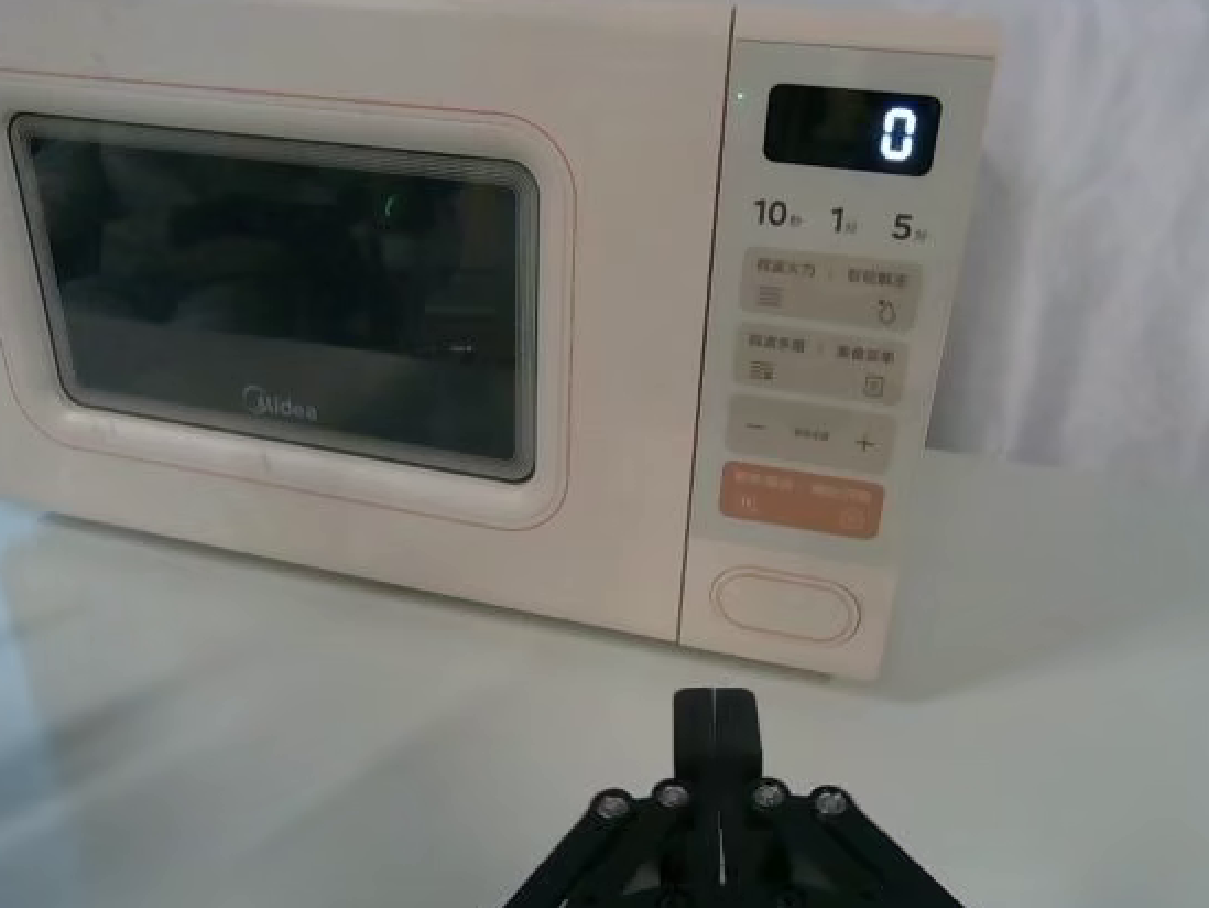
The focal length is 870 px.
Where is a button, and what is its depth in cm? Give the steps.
Pixel: (767, 602)
Edge pixels: (715, 591), (860, 618)
Apparent size = √((860 - 715)² + (618 - 591)²) = 147 px
True size ≈ 5.6 cm
Distance from the camera = focal length · true size / apparent size = 870 · 5.6 / 147 = 33.1 cm
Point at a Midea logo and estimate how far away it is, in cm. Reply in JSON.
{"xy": [263, 404], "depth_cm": 36.4}
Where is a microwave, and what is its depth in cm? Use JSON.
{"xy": [512, 283], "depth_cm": 31.8}
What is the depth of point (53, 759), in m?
0.292
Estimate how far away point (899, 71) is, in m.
0.259
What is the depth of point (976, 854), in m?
0.286
